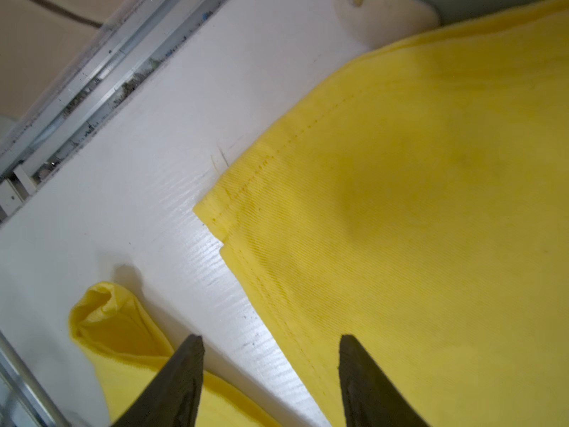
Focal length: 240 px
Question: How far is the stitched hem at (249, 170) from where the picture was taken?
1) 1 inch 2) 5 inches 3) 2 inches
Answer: 2) 5 inches

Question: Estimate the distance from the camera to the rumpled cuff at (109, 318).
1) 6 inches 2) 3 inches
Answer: 1) 6 inches

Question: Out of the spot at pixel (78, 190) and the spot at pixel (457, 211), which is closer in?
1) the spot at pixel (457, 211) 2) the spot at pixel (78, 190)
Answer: 1) the spot at pixel (457, 211)

